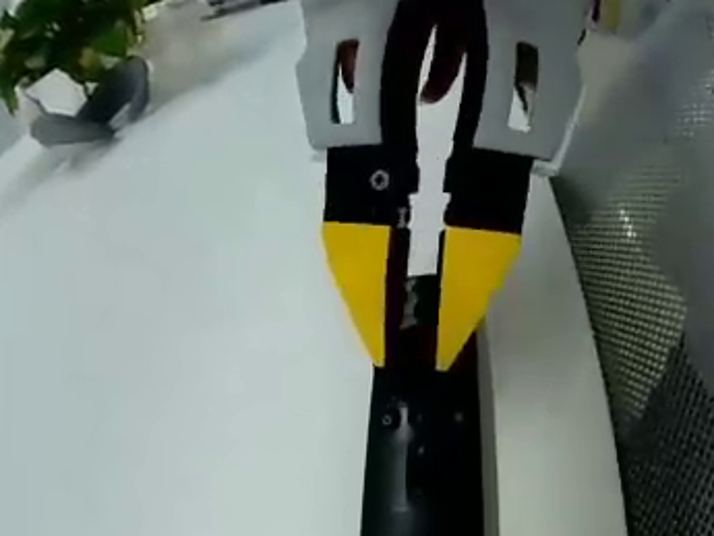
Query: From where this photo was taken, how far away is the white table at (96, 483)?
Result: about 15.7 centimeters
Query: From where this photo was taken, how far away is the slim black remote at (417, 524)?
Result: about 11.7 centimeters
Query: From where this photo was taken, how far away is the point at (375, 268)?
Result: about 13.4 centimeters
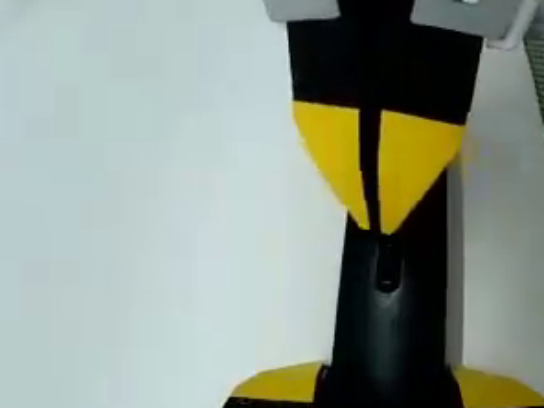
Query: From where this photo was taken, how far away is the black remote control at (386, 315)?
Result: about 12.8 centimeters
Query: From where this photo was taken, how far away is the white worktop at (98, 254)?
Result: about 19.2 centimeters
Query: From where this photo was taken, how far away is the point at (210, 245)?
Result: about 17.5 centimeters
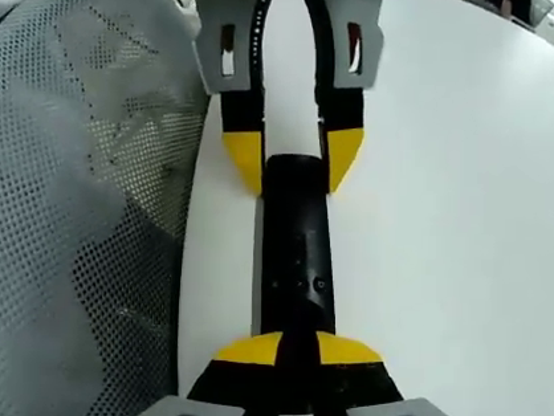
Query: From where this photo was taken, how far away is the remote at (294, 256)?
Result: about 15.1 centimeters
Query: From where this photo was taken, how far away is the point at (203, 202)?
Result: about 18.0 centimeters
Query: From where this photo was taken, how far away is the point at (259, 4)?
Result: about 10.8 centimeters
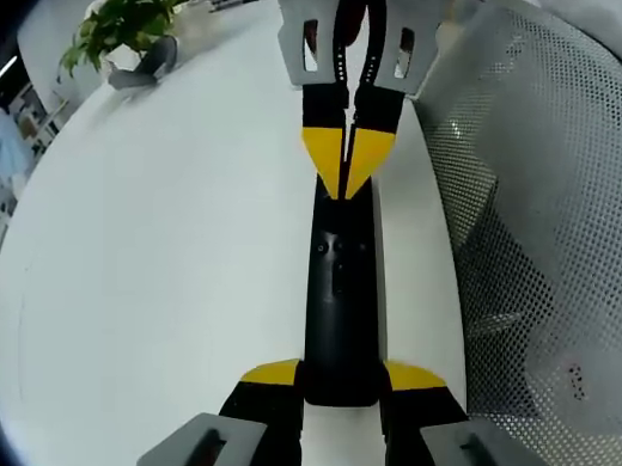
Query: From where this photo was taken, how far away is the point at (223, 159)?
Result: about 22.0 centimeters
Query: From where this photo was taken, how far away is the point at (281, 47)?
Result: about 10.1 centimeters
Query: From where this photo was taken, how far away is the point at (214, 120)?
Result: about 25.7 centimeters
